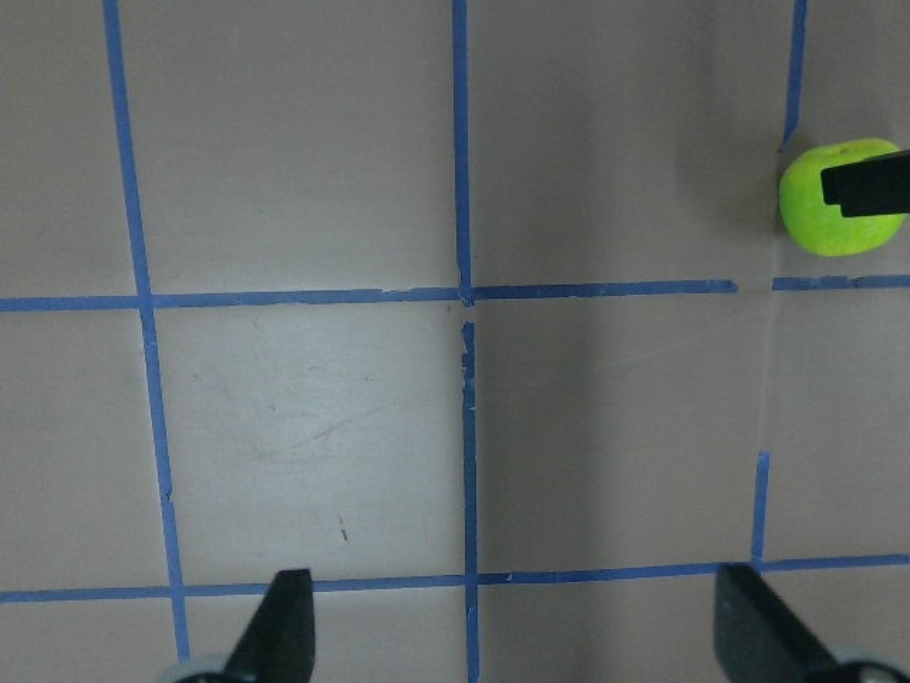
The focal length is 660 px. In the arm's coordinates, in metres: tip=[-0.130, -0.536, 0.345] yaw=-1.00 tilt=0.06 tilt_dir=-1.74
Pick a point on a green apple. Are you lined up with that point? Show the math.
Green apple: at (816, 224)
Where the gripper would land: (456, 347)
Offset right in the picture ≈ 0.243 m
Offset up in the picture ≈ 0.086 m
Picture right, in the arm's axes = (cos(yaw), sin(yaw)) = (cos(-1.00), sin(-1.00)) = (0.540, -0.841)
Picture up, in the arm's axes = (-sin(yaw), cos(yaw)) = (0.841, 0.540)
Move = offset right × picture right + offset up × picture up = 0.243 × (0.540, -0.841) + 0.086 × (0.841, 0.540) = (0.204, -0.158) m
Target = tip + move = (-0.130, -0.536) + (0.204, -0.158) = (0.074, -0.694) m
Distance to move = √(0.204² + (-0.158)²) = 0.258 m
Lined up (within 0.02 m)? 0.258 ≥ 0.02, so no
